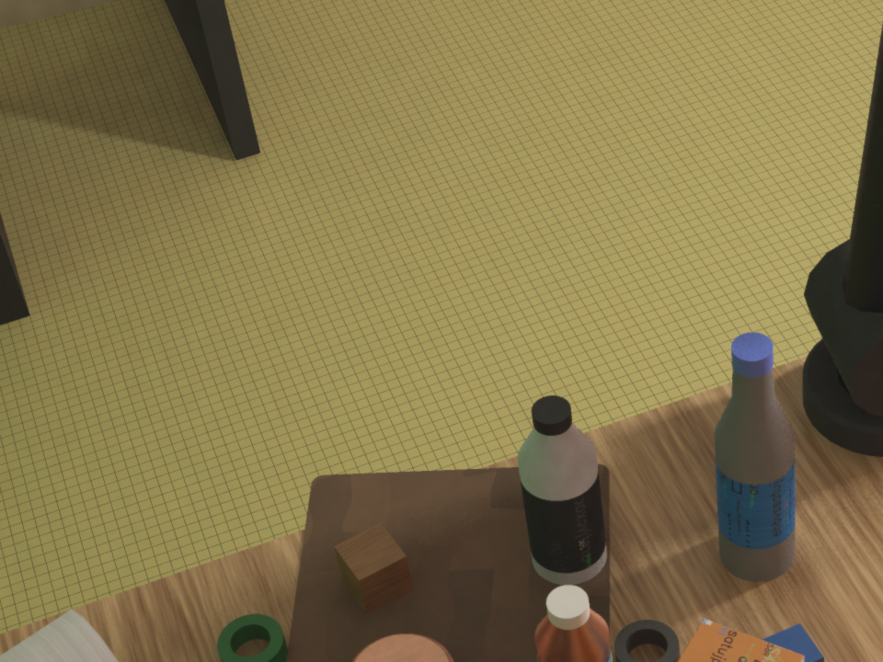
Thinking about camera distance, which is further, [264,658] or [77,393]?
[77,393]

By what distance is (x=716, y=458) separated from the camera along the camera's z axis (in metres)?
1.503

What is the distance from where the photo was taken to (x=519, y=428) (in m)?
2.755

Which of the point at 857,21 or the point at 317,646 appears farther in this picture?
the point at 857,21

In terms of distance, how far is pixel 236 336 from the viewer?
296.2 centimetres

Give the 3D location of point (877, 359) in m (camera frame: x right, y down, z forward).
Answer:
(0.346, 0.023, 1.573)

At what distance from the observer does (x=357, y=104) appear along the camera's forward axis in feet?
10.969

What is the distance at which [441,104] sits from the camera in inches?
130.49

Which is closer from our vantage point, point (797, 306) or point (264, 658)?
point (264, 658)

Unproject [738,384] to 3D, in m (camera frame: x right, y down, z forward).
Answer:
(0.216, 0.039, 1.446)

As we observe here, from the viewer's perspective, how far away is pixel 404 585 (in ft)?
5.229

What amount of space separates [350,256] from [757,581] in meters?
1.574

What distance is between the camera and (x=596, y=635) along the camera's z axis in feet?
4.660

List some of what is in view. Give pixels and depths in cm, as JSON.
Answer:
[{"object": "bottle", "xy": [755, 468], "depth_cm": 147.7}]

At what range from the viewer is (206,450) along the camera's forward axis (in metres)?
2.799

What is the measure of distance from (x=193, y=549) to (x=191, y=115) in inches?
38.41

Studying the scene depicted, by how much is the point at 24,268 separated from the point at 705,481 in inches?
68.62

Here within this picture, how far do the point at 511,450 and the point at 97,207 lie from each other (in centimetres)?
90.3
